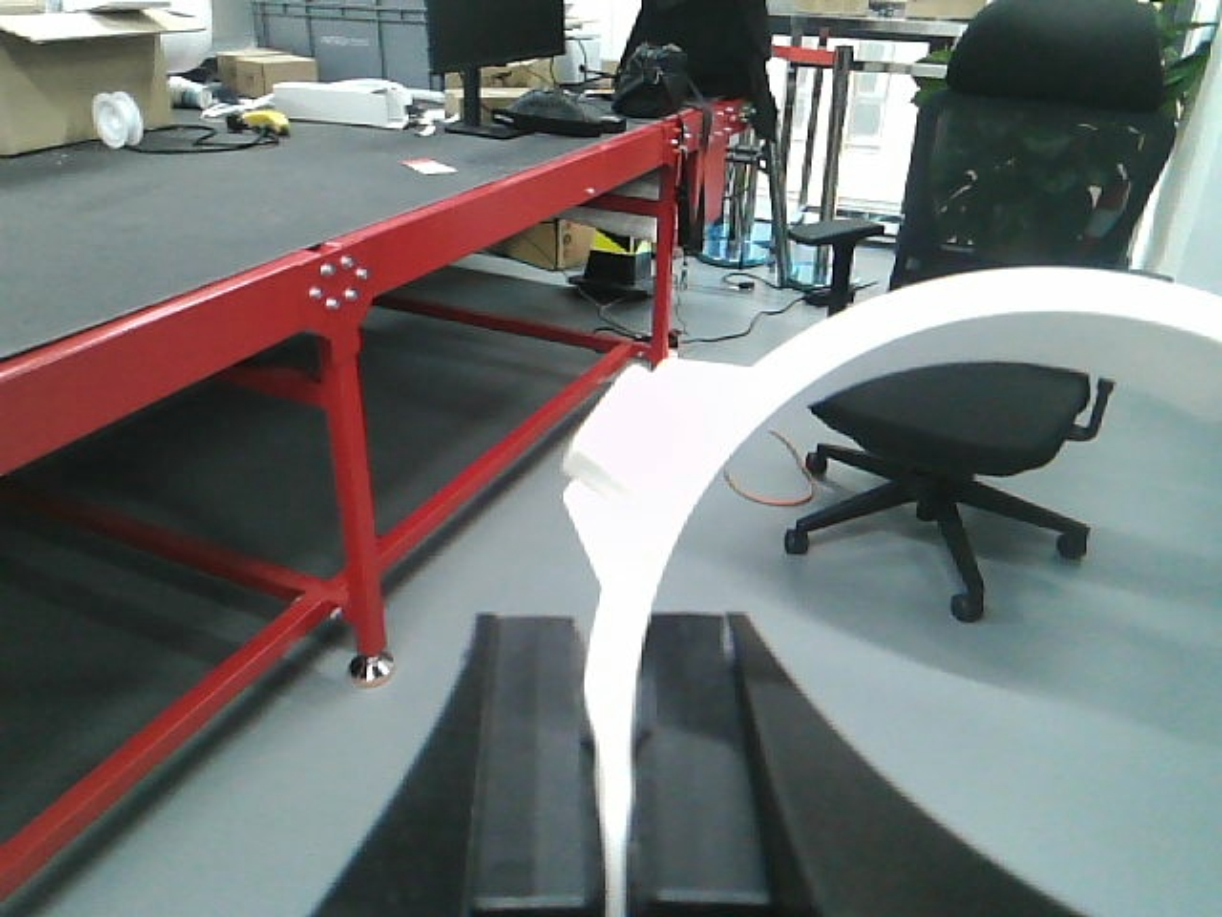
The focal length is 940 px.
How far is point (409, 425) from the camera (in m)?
2.515
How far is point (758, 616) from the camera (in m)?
1.810
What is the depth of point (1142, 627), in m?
1.794
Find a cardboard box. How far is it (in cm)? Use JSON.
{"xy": [260, 71], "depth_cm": 237.7}
